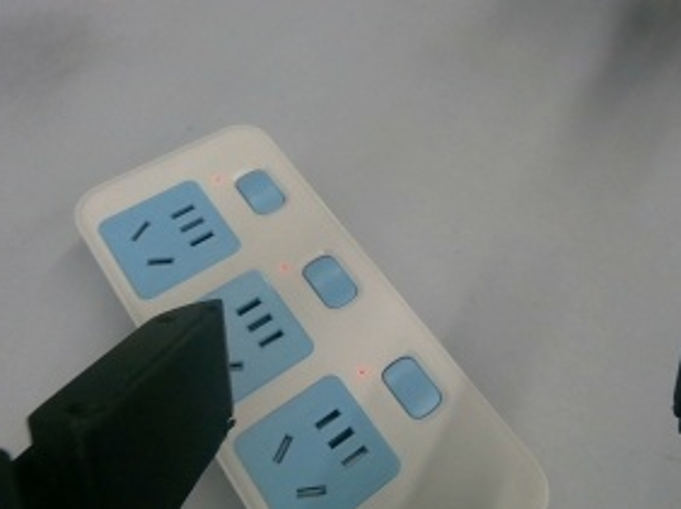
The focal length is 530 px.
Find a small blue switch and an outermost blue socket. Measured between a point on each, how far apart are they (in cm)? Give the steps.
Small blue switch: pixel (418, 394), depth: about 15.2 cm
Outermost blue socket: pixel (315, 452), depth: about 14.2 cm
Gap in the image plane: about 3.1 cm
Depth gap = 15.2 - 14.2 = 1.0 cm
Distance = sqrt(gap in the image plane^2 + depth gap^2) = sqrt(3.1^2 + 1.0^2) = 3.3 cm
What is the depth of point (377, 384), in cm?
15.2
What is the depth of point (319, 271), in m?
0.167
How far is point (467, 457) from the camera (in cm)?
14.5
